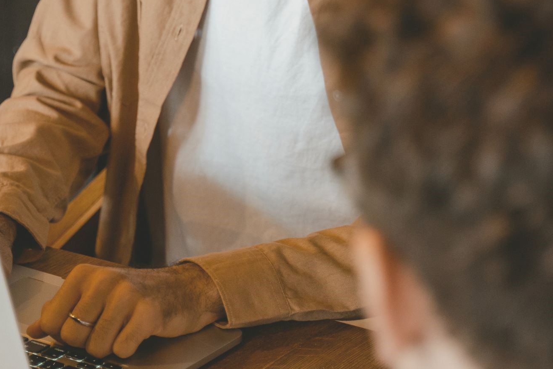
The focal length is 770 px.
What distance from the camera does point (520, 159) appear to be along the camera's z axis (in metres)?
0.31

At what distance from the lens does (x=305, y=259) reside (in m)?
1.09

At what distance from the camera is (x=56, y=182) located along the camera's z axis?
1352 mm

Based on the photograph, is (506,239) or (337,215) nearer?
(506,239)

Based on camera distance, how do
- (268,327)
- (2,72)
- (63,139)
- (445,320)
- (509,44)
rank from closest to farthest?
(509,44) < (445,320) < (268,327) < (63,139) < (2,72)

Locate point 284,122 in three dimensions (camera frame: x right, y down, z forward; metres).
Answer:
(0.01, -0.12, 1.44)

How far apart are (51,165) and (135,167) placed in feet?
0.71

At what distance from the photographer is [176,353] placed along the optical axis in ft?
3.07

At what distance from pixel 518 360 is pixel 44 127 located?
117 cm

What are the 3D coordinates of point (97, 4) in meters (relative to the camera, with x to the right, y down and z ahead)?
(-0.36, -0.36, 1.55)

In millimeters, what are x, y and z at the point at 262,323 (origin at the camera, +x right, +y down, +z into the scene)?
(-18, 183, 1010)

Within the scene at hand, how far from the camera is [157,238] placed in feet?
5.63

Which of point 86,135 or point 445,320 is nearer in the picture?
point 445,320

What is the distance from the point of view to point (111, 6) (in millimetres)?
1528

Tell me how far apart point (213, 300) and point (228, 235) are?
56 centimetres

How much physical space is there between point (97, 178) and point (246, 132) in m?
0.48

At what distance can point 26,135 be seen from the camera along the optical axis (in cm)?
135

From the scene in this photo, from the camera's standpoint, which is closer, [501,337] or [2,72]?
[501,337]

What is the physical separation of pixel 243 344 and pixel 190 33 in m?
0.70

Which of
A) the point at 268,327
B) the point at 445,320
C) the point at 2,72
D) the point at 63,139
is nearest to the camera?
the point at 445,320

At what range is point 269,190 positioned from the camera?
59.5 inches

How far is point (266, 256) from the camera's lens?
1079mm

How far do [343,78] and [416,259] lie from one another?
95mm
